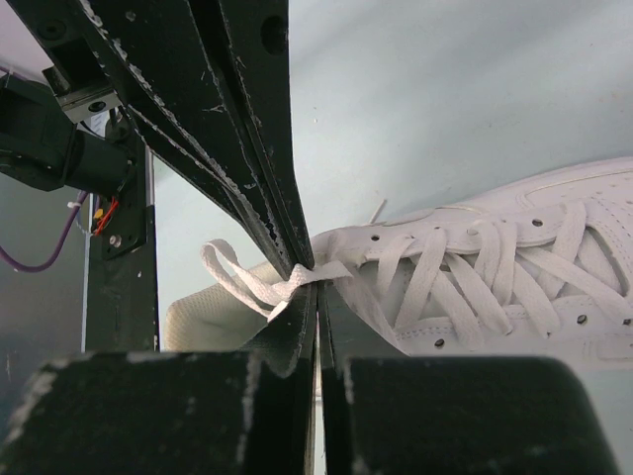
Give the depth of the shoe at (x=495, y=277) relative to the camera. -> The shoe at (x=495, y=277) has a depth from the camera of 144 mm.
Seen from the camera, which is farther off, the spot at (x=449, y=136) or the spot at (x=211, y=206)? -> Ranking the spot at (x=449, y=136) and the spot at (x=211, y=206) by depth, the farther comes out as the spot at (x=211, y=206).
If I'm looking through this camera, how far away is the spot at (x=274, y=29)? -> The camera sees the spot at (x=274, y=29) at a depth of 96 mm.
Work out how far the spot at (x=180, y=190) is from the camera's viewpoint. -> The distance between the lens and the spot at (x=180, y=190) is 404 mm.
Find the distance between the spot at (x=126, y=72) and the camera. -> From the viewpoint of this photo, the spot at (x=126, y=72) is 110 mm away.
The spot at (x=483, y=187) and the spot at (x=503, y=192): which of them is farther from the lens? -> Between the spot at (x=503, y=192) and the spot at (x=483, y=187), the one that lies farther from the camera is the spot at (x=483, y=187).
